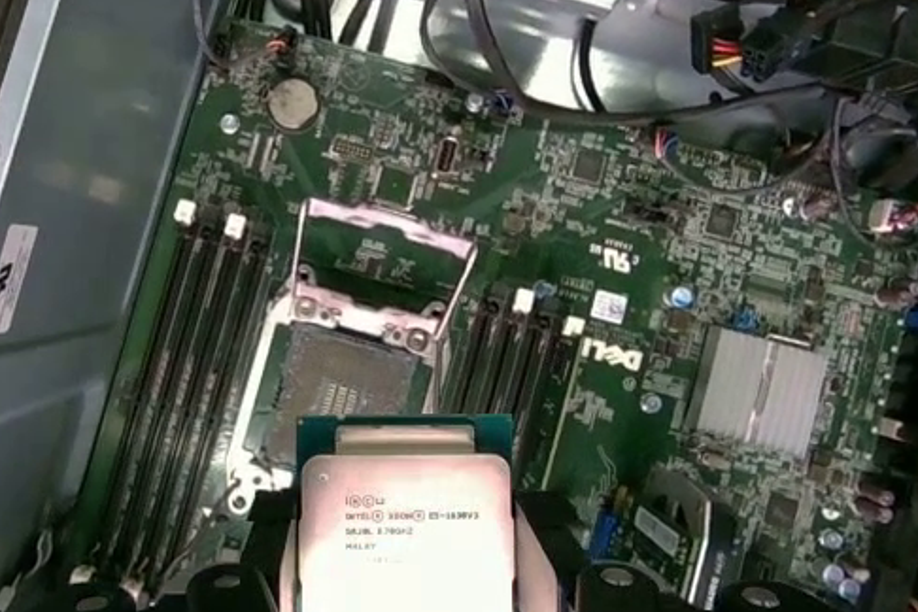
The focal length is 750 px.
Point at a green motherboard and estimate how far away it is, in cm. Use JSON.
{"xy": [686, 344], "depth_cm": 30.0}
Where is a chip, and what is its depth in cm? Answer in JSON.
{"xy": [337, 373], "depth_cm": 29.8}
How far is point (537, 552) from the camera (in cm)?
12.6
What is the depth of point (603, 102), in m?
0.319
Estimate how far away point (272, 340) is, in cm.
30.1
